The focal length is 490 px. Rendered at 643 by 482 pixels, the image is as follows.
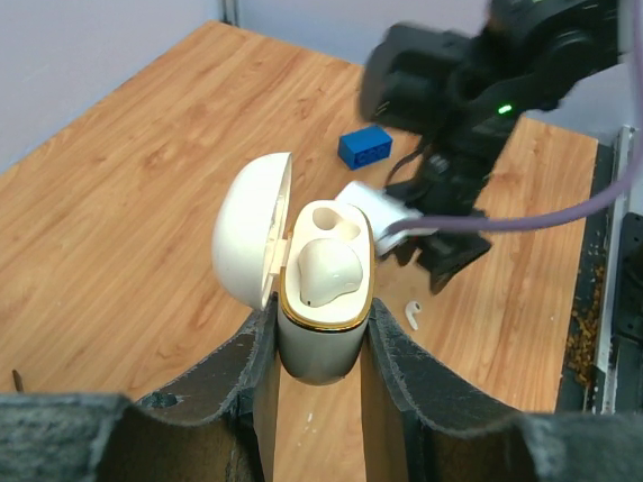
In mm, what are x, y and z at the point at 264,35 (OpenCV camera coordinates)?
(-110, -398, 946)

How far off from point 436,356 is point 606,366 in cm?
18.0

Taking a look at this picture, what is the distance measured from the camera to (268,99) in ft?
2.493

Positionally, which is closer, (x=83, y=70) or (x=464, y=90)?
(x=464, y=90)

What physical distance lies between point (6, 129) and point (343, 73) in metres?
0.499

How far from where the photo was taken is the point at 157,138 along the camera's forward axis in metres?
0.684

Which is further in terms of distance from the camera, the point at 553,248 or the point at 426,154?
the point at 553,248

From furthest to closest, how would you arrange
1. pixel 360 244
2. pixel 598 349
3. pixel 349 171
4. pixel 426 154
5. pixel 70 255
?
pixel 349 171 → pixel 70 255 → pixel 598 349 → pixel 426 154 → pixel 360 244

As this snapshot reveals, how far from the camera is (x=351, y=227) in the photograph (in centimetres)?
12.8

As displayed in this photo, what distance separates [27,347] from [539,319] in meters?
0.533

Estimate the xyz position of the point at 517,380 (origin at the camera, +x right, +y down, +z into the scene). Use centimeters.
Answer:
(19.8, 14.1, 48.3)

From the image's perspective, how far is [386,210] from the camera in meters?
0.356

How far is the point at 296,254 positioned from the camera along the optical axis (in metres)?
0.116

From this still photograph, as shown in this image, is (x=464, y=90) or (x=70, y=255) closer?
(x=464, y=90)

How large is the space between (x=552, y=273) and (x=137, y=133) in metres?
0.579

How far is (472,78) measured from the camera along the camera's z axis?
32.3cm

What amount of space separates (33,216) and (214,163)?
8.95 inches

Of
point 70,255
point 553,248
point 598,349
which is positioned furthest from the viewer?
point 553,248

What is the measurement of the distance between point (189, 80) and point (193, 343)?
0.469 metres

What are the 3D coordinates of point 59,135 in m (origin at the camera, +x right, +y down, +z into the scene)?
(-0.364, -0.146, 0.676)

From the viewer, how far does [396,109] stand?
0.331 meters

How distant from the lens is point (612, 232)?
62.0 centimetres

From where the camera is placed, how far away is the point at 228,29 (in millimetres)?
887
